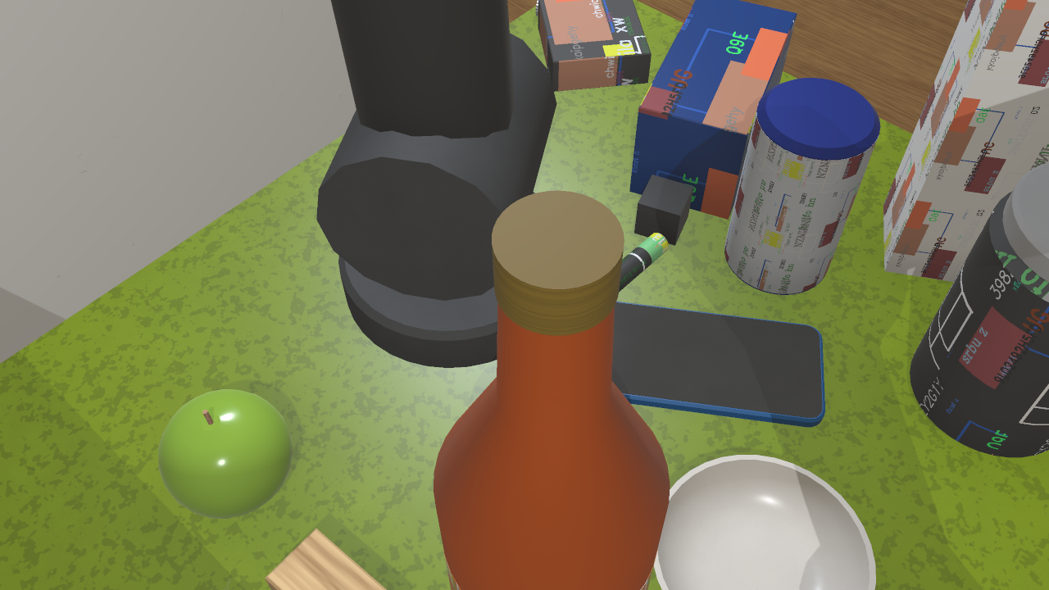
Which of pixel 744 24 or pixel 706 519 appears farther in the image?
pixel 744 24

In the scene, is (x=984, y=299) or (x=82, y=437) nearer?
(x=984, y=299)

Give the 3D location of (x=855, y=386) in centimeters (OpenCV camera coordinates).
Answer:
(19.1, 5.3, 54.2)

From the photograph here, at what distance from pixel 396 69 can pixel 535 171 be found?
0.11m

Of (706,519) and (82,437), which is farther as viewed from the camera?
(82,437)

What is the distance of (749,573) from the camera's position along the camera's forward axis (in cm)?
46.9

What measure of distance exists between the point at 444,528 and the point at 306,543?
179mm

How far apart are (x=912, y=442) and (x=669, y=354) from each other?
141mm

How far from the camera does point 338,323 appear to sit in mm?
574

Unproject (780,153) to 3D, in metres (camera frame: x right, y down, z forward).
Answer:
(0.137, -0.076, 0.501)

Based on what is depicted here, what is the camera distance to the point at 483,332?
528 millimetres

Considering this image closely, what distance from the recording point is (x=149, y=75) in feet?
2.22

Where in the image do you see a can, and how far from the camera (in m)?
(799, 183), 0.507 m

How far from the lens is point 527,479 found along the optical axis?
0.850 feet

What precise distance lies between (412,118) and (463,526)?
22.1 cm

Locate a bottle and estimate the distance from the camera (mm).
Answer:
(552,421), 244 mm

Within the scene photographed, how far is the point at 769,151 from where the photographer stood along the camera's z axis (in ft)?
1.66

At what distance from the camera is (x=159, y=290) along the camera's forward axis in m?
0.59

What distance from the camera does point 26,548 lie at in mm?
485
